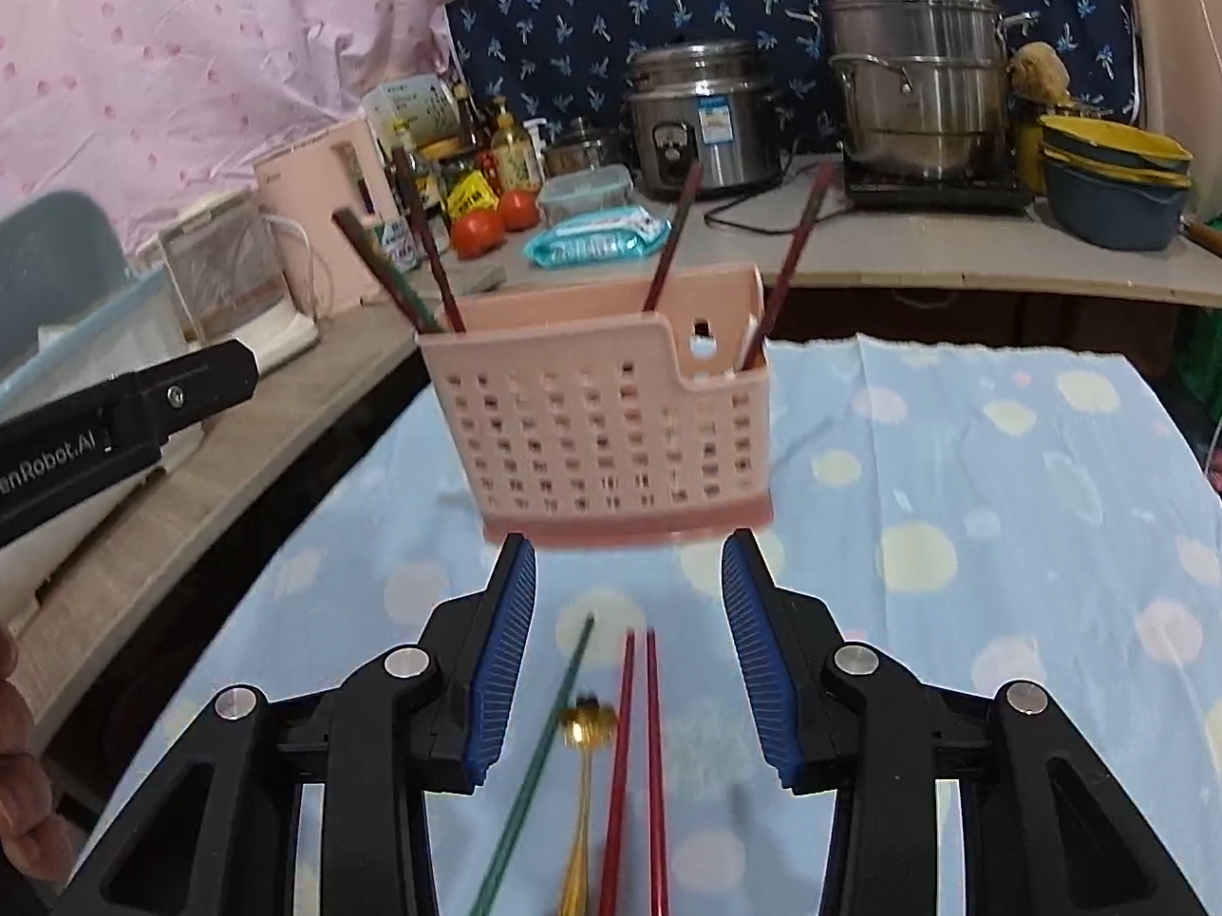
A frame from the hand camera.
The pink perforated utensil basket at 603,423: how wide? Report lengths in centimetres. 18 cm
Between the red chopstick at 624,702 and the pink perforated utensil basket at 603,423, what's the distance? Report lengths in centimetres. 14 cm
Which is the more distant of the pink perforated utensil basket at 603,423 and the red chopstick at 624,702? The pink perforated utensil basket
